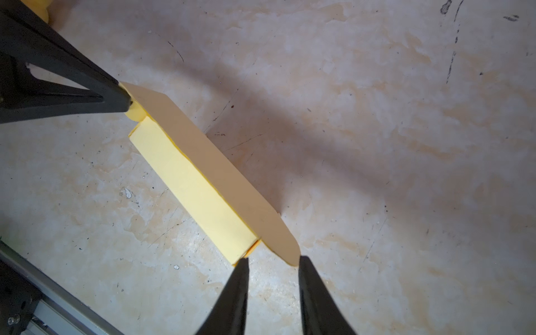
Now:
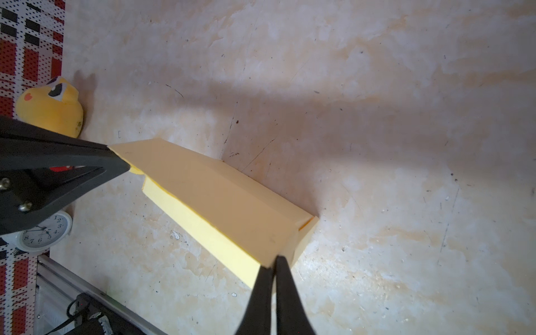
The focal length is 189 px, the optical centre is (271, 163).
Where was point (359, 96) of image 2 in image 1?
[340, 126]
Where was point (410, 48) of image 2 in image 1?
[383, 107]
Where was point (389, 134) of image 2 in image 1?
[352, 163]
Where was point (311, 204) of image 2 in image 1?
[276, 199]
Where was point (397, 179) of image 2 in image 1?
[348, 199]
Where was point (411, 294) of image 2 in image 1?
[334, 291]
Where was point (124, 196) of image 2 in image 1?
[72, 134]
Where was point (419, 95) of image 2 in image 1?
[380, 142]
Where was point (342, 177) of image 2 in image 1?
[309, 185]
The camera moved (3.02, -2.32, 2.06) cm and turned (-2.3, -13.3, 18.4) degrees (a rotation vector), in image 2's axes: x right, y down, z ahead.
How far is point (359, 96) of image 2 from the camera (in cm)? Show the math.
Match in image 1: (340, 126)
Lens distortion: small
With the camera's turn undone = (340, 126) rotated by (2.3, 13.3, -18.4) degrees = (376, 83)
Disparity in x = 376 - 359 = 17 px
Pixels from centre = 376 - 271 = 105 px
Depth = (focal length * move right - pixels from centre * move ahead) / disparity = (189 * 3.02 - 105 * 2.06) / 17 = (570.78 - 216.3) / 17 = 354.48 / 17 = 20.9 cm
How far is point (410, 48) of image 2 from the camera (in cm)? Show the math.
Match in image 1: (383, 107)
Lens distortion: small, but non-square pixels can throw off triangulation
Depth by eye ~ 18.4 cm
